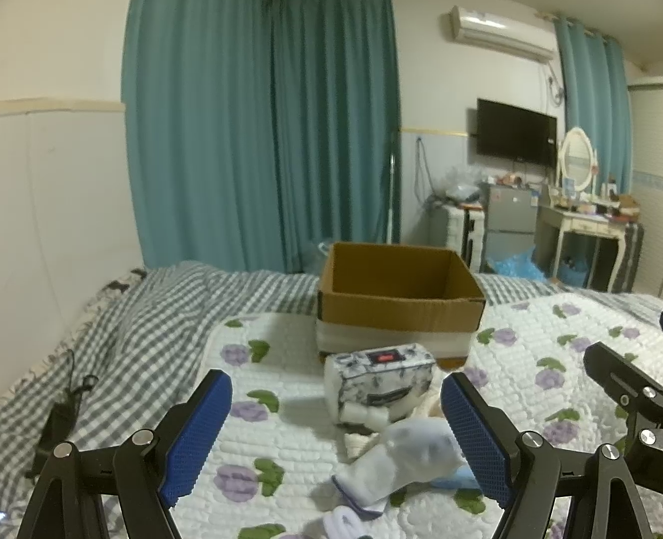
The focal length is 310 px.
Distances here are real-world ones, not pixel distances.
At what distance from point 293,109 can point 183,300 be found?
195.1 centimetres

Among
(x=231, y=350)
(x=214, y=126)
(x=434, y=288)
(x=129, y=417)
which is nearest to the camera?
(x=129, y=417)

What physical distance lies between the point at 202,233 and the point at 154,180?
14.37 inches

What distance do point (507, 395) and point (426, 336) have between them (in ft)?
0.473

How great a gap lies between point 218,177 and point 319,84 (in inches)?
49.03

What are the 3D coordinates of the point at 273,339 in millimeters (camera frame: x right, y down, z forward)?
(-86, 103, 449)

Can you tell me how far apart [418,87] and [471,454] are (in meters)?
2.372

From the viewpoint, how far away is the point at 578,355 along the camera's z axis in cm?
35.8

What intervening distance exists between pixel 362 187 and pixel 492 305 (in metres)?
1.850

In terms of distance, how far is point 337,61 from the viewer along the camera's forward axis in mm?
1931

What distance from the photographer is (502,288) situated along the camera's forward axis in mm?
574

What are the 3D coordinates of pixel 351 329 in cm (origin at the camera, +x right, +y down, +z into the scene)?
(2.5, 7.3, 37.7)

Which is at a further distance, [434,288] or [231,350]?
[434,288]

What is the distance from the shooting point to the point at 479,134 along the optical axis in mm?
1908

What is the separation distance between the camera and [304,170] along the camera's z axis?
2218 millimetres

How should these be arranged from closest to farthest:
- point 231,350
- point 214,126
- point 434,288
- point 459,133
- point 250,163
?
point 231,350 → point 434,288 → point 214,126 → point 250,163 → point 459,133

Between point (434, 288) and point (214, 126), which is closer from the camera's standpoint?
point (434, 288)

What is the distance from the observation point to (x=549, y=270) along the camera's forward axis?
6.299 ft

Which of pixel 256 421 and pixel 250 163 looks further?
pixel 250 163

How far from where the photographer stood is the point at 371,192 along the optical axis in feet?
7.401

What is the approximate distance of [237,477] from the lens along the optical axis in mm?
248

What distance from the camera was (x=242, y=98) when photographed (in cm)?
149.4

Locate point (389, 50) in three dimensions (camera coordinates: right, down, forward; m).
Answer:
(0.422, -1.642, 1.847)
